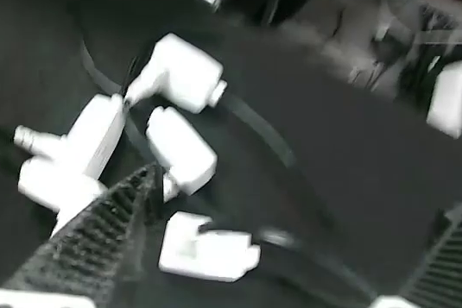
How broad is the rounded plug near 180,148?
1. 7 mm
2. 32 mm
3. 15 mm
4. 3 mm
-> 2.
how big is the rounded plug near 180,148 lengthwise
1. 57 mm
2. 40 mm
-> 1.
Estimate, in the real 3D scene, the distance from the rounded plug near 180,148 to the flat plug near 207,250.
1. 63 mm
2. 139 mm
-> 1.
